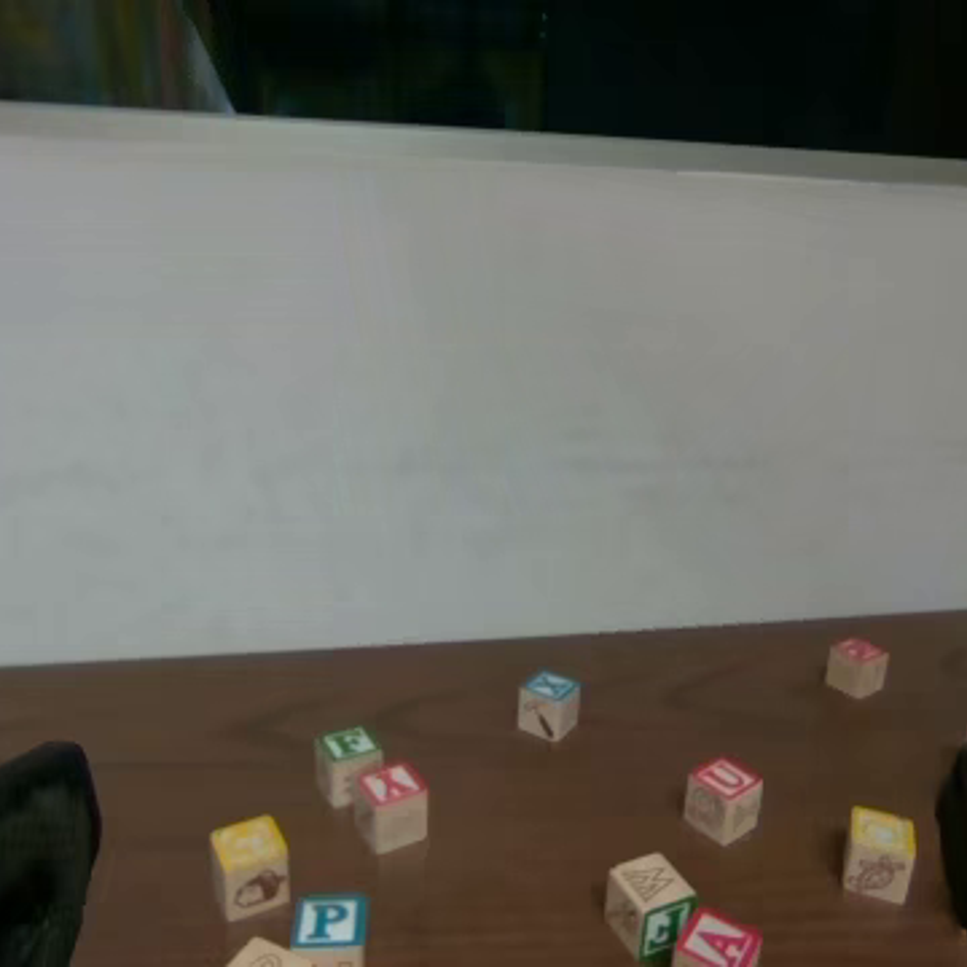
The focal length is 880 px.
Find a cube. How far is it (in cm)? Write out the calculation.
Position in the image: (251, 850)
Opposite edges: (239, 822), (261, 910)
Apparent span = sqrt((261 - 239)^2 + (910 - 822)^2) = 91 px
Actual span: about 4.2 cm
Depth = focal length * actual span / apparent span = 880 * 4.2 / 91 = 40.6 cm
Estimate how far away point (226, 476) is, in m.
0.612
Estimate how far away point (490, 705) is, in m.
0.599
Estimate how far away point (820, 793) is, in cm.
52.0
